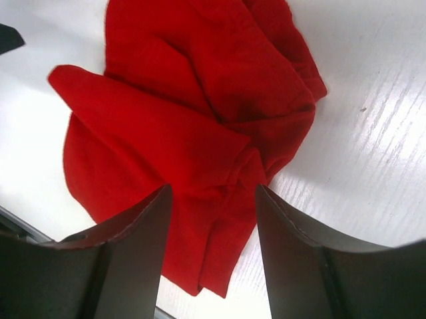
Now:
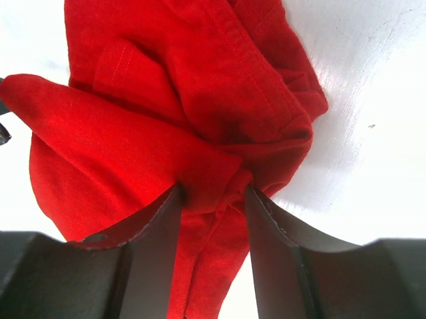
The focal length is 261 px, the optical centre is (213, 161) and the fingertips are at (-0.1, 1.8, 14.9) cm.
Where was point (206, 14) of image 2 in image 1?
[228, 15]
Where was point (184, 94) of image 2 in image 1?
[206, 82]
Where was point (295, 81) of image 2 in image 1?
[300, 71]
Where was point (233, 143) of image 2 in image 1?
[247, 122]
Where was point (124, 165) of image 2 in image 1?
[148, 144]
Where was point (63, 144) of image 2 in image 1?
[97, 124]
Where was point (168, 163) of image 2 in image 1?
[185, 142]
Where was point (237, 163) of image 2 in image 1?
[245, 141]
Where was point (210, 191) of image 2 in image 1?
[221, 167]
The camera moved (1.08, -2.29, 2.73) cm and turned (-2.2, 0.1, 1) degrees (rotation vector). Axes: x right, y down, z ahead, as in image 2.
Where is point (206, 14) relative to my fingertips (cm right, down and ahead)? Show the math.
Same point in image 1: (228, 15)
Lens distortion: small
With the camera's turn undone = (228, 15) rotated by (2.2, -0.1, -1) degrees = (225, 1)
Parallax in x = 225 - 206 = 19 px
Pixels from centre = 225 - 213 = 12 px
Depth = (focal length * move right - pixels from centre * move ahead) / parallax = (261 * 1.08 - 12 * 2.73) / 19 = (281.88 - 32.76) / 19 = 249.12 / 19 = 13.1 cm
Right of the camera = (x - centre x) * depth / focal length = (206 - 213) * 13.1 / 261 = -0.4 cm
Down from the camera = (y - centre y) * depth / focal length = (14 - 161) * 13.1 / 261 = -7.4 cm
From the fingertips = (right, down, depth) - fingertips = (-0.4, -7.4, 13.1) - (-0.1, 1.8, 14.9) = (-0.3, -9.2, -1.8) cm
Between the fingers? no
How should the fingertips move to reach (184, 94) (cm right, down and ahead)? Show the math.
Same point in image 1: (206, 82)
Lens distortion: small
With the camera's turn undone = (206, 82) rotated by (2.2, -0.1, -1) degrees = (204, 71)
Parallax in y = 71 - 94 = -23 px
Pixels from centre = 71 - 161 = -90 px
Depth = (focal length * move down - pixels from centre * move ahead) / parallax = (261 * (-2.29) - (-90) * 2.73) / (-23) = (-597.69 - (-245.7)) / (-23) = -351.99 / (-23) = 15.3 cm
Right of the camera = (x - centre x) * depth / focal length = (184 - 213) * 15.3 / 261 = -1.7 cm
Down from the camera = (y - centre y) * depth / focal length = (94 - 161) * 15.3 / 261 = -3.9 cm
From the fingertips = (right, down, depth) - fingertips = (-1.7, -3.9, 15.3) - (-0.1, 1.8, 14.9) = (-1.6, -5.7, 0.4) cm
Between the fingers? no
